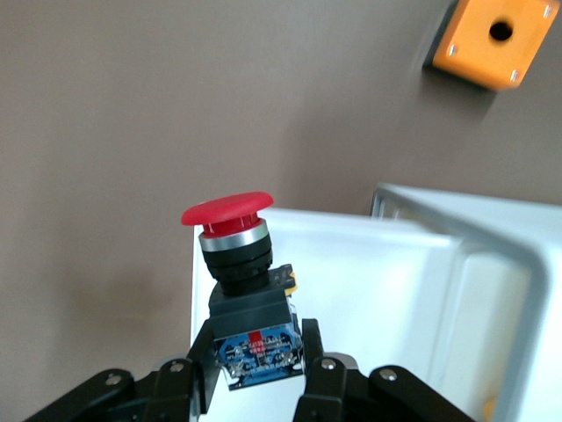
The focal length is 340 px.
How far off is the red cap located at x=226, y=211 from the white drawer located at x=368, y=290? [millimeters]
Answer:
approx. 189 mm
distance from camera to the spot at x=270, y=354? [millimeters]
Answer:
approx. 146 mm
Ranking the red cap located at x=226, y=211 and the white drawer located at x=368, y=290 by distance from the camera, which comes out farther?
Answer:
the white drawer
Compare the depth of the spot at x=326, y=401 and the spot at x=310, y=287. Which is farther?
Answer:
the spot at x=310, y=287
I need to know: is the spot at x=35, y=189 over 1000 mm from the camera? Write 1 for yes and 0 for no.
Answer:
0
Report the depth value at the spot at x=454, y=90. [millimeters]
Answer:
approx. 373 mm
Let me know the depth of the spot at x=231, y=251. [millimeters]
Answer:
approx. 143 mm
